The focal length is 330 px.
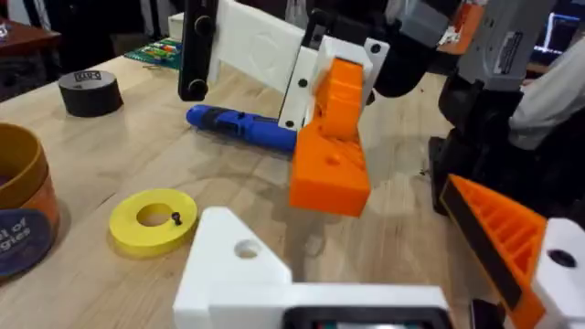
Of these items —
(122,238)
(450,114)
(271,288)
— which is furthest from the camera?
(450,114)

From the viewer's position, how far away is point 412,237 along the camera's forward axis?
391 mm

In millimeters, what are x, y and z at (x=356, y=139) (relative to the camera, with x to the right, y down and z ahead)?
(41, -17, 202)

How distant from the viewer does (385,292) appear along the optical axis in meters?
0.100

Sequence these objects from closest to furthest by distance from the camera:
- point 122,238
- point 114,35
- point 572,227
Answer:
point 572,227 < point 122,238 < point 114,35

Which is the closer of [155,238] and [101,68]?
[155,238]

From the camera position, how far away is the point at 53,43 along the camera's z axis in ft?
3.832

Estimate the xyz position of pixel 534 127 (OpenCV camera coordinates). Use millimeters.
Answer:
(265, -44, 360)

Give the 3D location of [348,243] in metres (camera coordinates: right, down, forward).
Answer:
(0.066, 0.085, 0.374)

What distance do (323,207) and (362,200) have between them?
0.065 ft

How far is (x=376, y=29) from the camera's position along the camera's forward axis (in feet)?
0.894

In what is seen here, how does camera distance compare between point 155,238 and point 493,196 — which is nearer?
point 493,196

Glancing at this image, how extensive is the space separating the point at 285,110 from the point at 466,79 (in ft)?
0.790

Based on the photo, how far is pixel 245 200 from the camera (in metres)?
0.414

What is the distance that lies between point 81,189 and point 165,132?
0.525 ft

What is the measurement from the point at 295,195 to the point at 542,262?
0.107m

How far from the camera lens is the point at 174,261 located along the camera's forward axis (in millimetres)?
331

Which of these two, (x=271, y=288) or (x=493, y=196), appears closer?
(x=271, y=288)

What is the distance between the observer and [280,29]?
0.294 meters

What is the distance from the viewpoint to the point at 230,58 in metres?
0.332

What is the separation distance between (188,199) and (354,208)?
26.1 cm

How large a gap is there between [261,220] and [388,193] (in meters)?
0.180

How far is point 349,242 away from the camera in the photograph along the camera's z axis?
0.375 m
